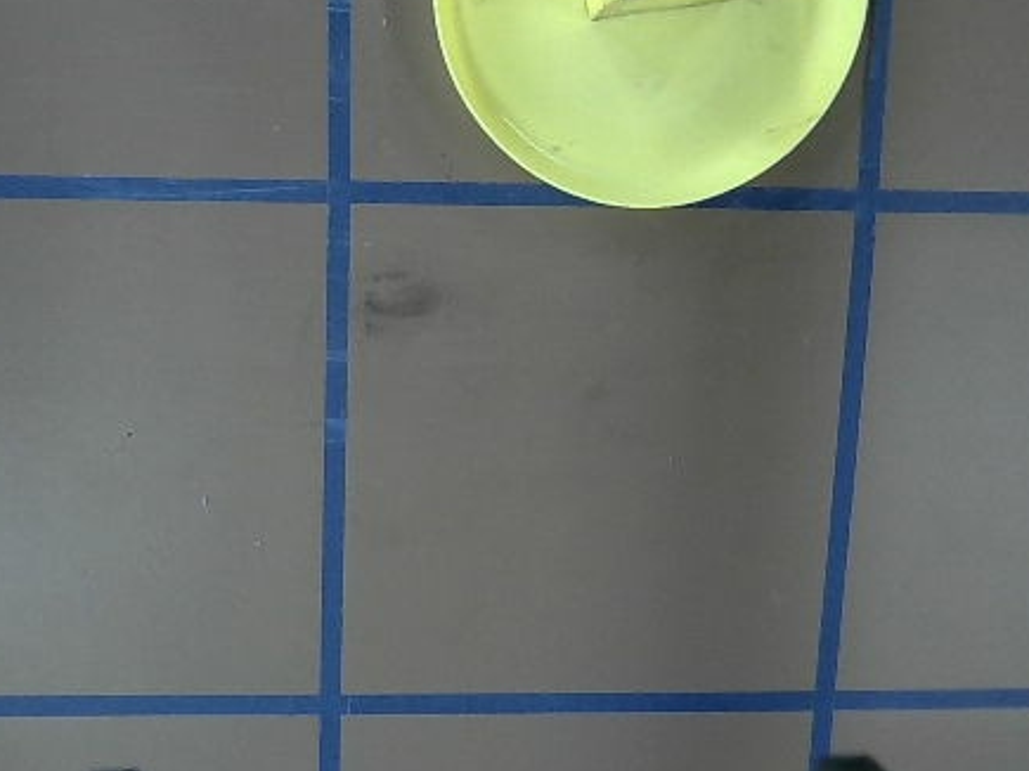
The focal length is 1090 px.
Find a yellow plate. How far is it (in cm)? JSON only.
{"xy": [670, 107], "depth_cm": 48.0}
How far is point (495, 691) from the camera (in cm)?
52.5
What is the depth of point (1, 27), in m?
0.466
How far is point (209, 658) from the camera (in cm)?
51.5
